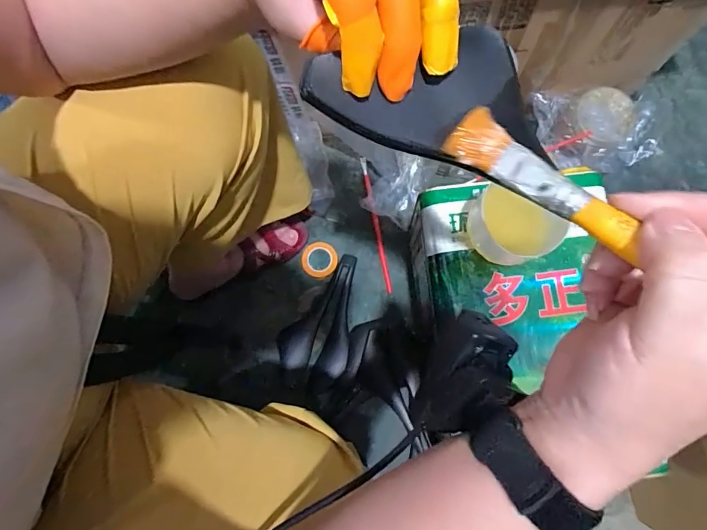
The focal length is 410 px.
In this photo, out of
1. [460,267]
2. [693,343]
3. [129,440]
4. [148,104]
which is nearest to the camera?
[693,343]

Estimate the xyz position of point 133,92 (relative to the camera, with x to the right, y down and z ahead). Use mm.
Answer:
(-172, -136, 333)

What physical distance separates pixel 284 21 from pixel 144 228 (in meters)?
0.260

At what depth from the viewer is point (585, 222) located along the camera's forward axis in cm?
16.7

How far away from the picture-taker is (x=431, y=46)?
0.588 feet

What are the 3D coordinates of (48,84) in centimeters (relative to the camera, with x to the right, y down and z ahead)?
(-22.7, -13.5, 32.1)

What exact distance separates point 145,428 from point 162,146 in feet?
0.782

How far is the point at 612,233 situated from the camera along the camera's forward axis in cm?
15.9

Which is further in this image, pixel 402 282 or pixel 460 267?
pixel 402 282

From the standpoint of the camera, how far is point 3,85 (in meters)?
0.307

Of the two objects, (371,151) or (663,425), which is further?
(371,151)

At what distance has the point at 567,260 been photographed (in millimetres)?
467

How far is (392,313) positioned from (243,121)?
43.1cm

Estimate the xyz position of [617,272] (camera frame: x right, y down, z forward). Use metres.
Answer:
(0.114, 0.003, 0.170)

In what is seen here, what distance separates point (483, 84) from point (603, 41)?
20.35 inches

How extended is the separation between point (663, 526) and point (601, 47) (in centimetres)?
68.9

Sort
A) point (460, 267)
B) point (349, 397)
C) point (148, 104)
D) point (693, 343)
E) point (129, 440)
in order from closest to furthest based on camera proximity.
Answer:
point (693, 343) < point (148, 104) < point (129, 440) < point (460, 267) < point (349, 397)

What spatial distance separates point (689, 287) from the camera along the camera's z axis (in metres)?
0.128

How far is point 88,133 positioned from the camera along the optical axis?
34.6cm

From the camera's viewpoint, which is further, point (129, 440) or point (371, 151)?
point (371, 151)

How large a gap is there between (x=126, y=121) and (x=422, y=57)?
0.263 metres

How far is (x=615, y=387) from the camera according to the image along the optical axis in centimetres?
14.5

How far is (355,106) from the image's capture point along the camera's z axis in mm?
189
